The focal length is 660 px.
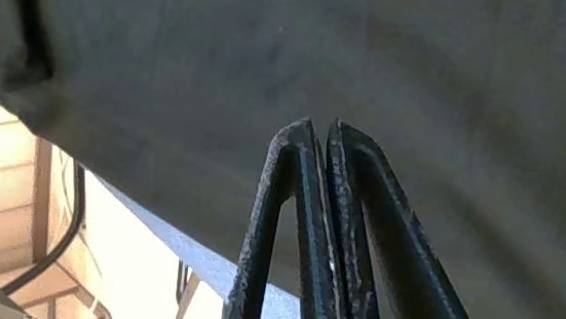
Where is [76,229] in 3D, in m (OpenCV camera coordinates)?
(-0.451, 0.153, 1.469)

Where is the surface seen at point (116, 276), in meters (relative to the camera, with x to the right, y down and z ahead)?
(-0.340, 0.238, 1.377)

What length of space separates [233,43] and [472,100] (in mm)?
110

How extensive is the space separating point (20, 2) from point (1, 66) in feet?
0.207

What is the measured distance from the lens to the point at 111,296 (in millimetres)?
1410

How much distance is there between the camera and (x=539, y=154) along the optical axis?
0.639 ft

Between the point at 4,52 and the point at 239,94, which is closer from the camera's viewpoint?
the point at 239,94

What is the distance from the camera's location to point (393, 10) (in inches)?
8.67

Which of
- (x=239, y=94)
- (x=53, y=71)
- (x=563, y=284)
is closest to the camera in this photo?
(x=563, y=284)

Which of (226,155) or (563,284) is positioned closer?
(563,284)

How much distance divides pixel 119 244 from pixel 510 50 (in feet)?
4.042

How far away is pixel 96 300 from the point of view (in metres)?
1.459

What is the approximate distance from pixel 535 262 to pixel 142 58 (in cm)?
20.9

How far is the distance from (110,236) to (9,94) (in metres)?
0.939

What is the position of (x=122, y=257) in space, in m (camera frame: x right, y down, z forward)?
(-0.318, 0.195, 1.341)

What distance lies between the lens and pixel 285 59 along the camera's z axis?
0.842 ft

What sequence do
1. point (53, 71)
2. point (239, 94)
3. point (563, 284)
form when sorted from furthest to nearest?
point (53, 71), point (239, 94), point (563, 284)

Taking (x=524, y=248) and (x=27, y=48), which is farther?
(x=27, y=48)

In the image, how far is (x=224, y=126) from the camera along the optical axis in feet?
0.957

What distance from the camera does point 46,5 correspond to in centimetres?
38.7

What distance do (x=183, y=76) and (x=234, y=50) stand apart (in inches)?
1.57

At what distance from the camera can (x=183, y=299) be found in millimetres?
932

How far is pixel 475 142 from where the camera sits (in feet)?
0.682
